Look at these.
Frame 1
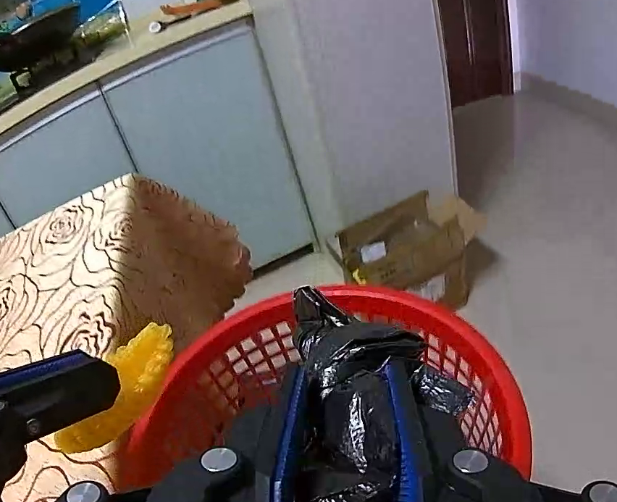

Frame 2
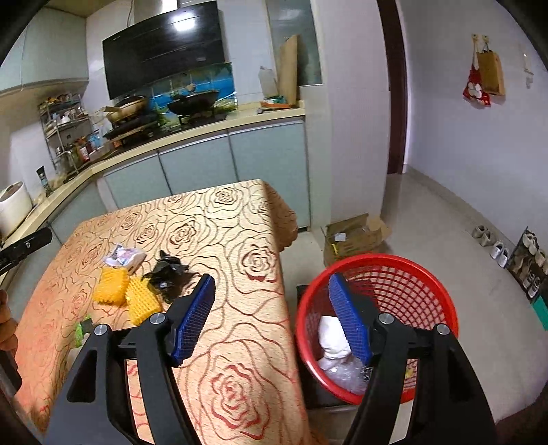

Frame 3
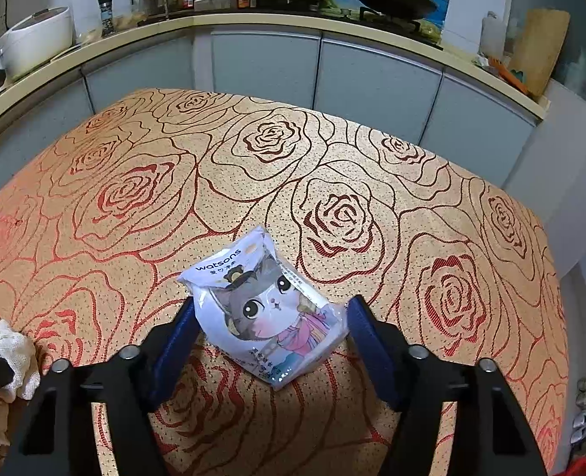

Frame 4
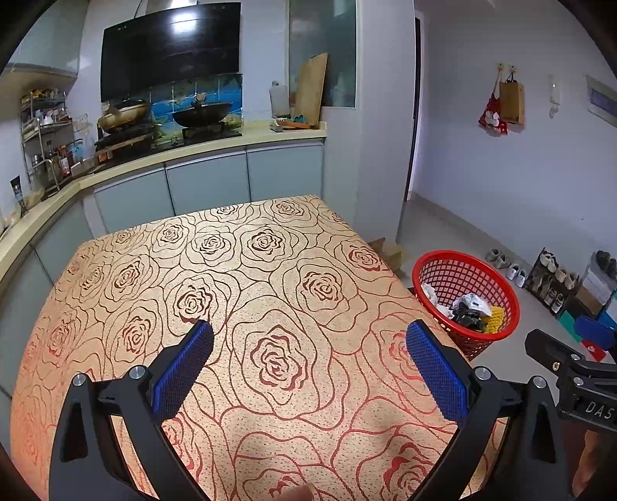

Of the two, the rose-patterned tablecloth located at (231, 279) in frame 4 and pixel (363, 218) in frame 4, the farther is pixel (363, 218) in frame 4.
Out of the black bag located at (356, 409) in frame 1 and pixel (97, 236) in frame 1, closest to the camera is the black bag located at (356, 409) in frame 1.
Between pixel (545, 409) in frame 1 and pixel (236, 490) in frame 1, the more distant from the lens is pixel (545, 409) in frame 1.
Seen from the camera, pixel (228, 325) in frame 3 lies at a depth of 9.5 centimeters.
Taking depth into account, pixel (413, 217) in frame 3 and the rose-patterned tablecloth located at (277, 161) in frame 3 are 12.2 centimeters apart.
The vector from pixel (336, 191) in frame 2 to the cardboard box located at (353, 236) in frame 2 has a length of 23.8 centimeters.
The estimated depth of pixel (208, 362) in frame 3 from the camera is 11.2 centimeters.
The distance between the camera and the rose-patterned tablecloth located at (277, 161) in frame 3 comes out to 21.6 centimeters.
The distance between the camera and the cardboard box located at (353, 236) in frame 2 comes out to 97.6 centimeters.
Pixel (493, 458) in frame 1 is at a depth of 7.3 centimeters.
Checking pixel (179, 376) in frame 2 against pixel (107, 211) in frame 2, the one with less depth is pixel (179, 376) in frame 2.
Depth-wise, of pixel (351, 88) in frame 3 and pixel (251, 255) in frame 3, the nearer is pixel (251, 255) in frame 3.
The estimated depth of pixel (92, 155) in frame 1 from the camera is 96.8 centimeters.
